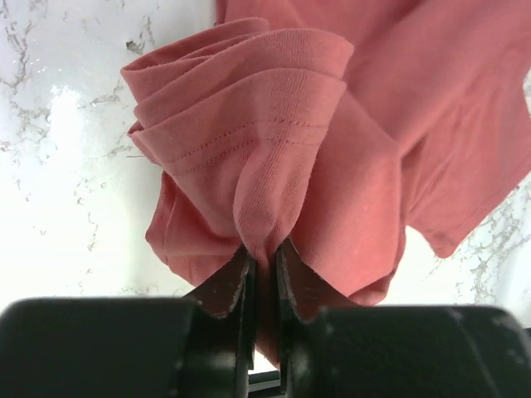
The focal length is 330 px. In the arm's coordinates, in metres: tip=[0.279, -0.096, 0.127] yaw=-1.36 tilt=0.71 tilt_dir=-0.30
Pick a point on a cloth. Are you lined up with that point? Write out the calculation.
Cloth: pixel (280, 133)
Going straight down, the gripper lands at: (210, 187)
Error right in the image ≈ 0.002 m
Error up in the image ≈ 0.050 m
Image right, in the arm's axes = (cos(yaw), sin(yaw)) = (cos(-1.36), sin(-1.36)) = (0.209, -0.978)
Image up, in the arm's axes = (-sin(yaw), cos(yaw)) = (0.978, 0.209)
Move = error right × image right + error up × image up = 0.002 × (0.209, -0.978) + 0.050 × (0.978, 0.209) = (0.049, 0.008) m
Target = tip + move = (0.279, -0.096) + (0.049, 0.008) = (0.328, -0.088) m
Length of the move = √(0.049² + 0.008²) = 0.050 m
Lined up (within 0.02 m)? 0.050 ≥ 0.02, so no
